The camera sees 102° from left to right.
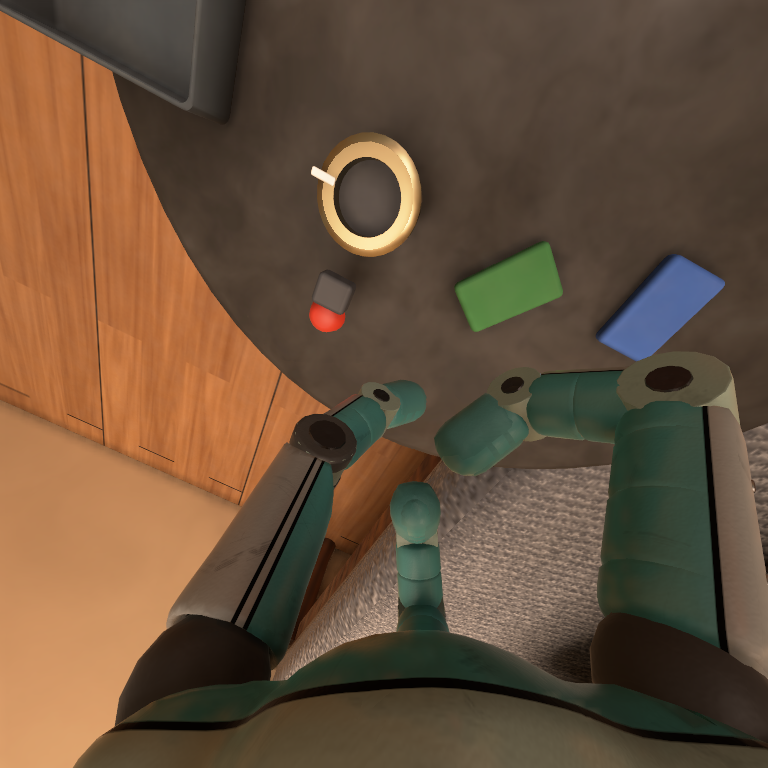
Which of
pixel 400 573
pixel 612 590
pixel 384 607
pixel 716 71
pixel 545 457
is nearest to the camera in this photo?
pixel 612 590

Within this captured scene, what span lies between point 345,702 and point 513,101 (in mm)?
240

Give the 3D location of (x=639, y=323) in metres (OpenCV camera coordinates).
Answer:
(0.166, -0.039, 0.199)

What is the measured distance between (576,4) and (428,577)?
26.8 cm

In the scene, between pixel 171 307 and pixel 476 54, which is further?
pixel 171 307

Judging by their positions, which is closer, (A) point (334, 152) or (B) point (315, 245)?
(A) point (334, 152)

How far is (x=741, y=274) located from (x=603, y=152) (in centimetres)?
11.5

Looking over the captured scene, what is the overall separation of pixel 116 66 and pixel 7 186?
0.950m

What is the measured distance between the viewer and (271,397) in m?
0.874

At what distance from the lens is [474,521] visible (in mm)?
341

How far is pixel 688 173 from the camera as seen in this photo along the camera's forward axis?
16.9cm

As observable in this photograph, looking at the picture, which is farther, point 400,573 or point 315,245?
point 315,245

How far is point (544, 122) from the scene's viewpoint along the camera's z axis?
0.553 ft

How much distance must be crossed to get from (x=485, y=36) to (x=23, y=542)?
4.467ft

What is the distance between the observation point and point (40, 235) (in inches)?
29.52

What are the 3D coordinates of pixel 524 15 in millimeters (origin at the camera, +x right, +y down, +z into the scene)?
(69, -182, 151)

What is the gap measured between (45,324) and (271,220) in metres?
1.114

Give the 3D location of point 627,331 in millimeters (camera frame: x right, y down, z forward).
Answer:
(161, -35, 203)

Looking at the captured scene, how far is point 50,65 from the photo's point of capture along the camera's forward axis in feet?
1.898

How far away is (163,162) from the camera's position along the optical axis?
0.210 meters

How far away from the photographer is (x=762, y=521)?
0.275 metres

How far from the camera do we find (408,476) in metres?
0.934

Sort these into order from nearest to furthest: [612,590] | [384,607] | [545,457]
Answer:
1. [612,590]
2. [545,457]
3. [384,607]
